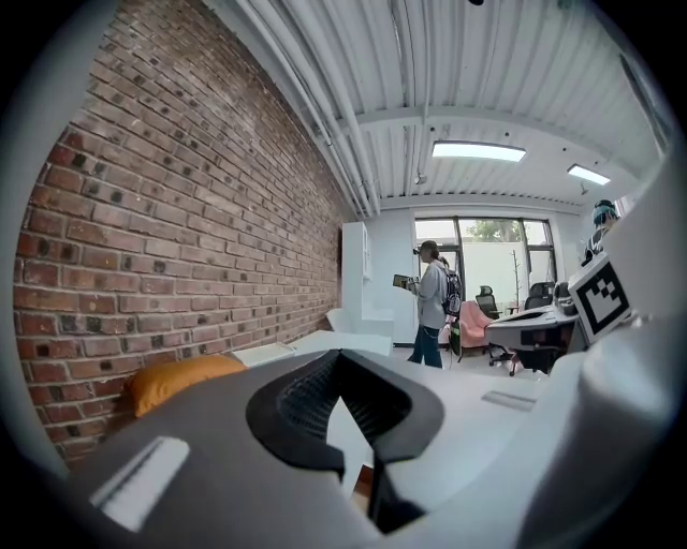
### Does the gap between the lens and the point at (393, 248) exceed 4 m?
no

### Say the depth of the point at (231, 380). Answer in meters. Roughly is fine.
0.06 m

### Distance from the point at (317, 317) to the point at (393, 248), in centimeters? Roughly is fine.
225 cm

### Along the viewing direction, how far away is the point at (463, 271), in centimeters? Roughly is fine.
282 cm

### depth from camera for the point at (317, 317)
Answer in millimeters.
1418 mm

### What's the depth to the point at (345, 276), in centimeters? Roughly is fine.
190 cm

